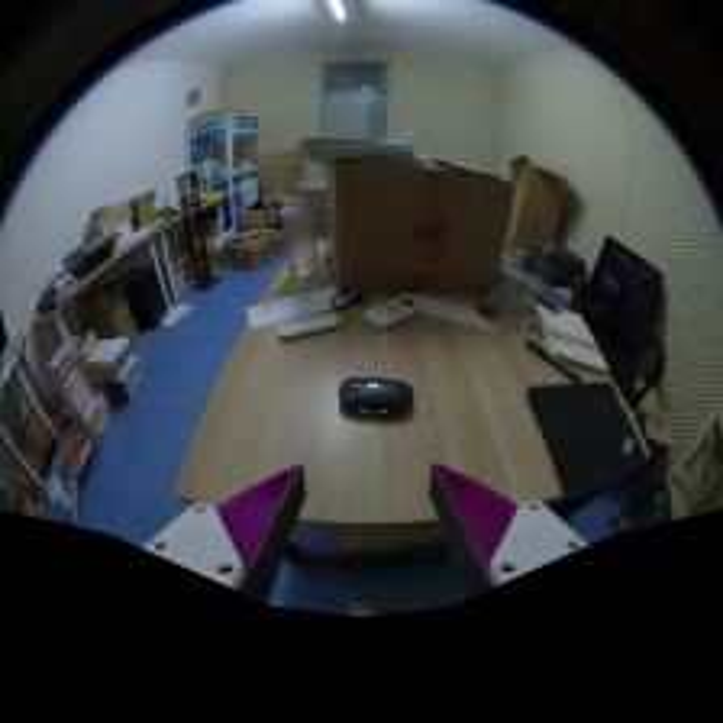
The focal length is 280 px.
Input: Checking: how far is the blue floor at x=179, y=388 from the large cardboard box at x=414, y=227? Roughly is fine. Tell me briefly.
Output: Just about 148 cm.
Input: Is it the wide wooden desk at x=308, y=437 or the blue floor at x=179, y=388 that's closer to the camera? Answer in a sentence.
Output: The closer one is the wide wooden desk.
Input: distance from camera to the mouse at x=379, y=398? Roughly is fine. Tell me briefly.
Output: 36 cm.
